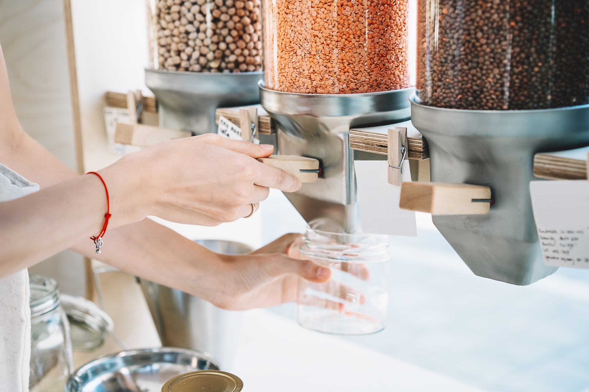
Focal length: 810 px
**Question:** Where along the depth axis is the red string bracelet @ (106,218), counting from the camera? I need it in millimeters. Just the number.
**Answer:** 835

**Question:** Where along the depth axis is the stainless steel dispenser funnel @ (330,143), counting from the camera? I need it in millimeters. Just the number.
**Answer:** 947

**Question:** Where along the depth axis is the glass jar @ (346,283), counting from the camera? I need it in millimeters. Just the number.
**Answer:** 1050

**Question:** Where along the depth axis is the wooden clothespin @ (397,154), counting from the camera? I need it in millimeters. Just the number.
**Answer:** 871

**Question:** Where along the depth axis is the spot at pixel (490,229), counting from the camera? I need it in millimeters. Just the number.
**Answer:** 822

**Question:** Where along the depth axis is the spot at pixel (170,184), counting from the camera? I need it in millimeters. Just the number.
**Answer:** 874

